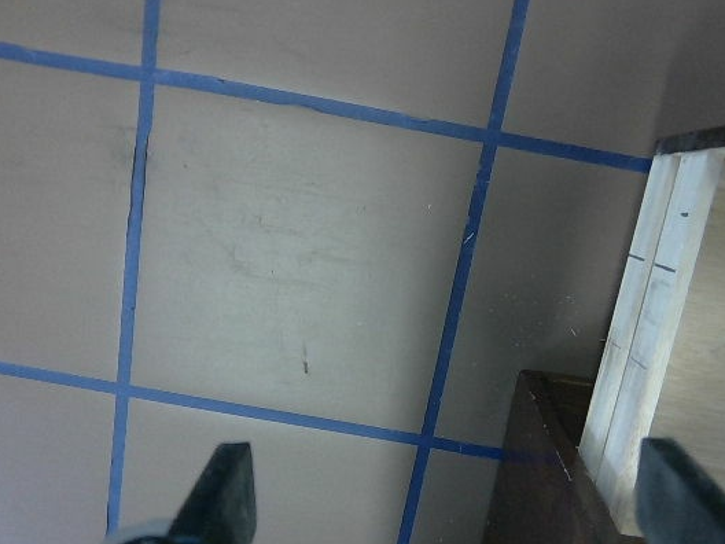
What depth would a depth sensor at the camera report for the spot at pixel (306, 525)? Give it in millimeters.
Approximately 521 millimeters
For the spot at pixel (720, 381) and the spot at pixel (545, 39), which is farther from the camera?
The spot at pixel (545, 39)
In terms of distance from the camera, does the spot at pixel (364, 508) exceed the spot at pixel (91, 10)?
Yes
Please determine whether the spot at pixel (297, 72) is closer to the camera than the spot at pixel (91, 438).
Yes
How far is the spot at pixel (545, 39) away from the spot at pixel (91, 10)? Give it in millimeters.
Approximately 301 millimeters
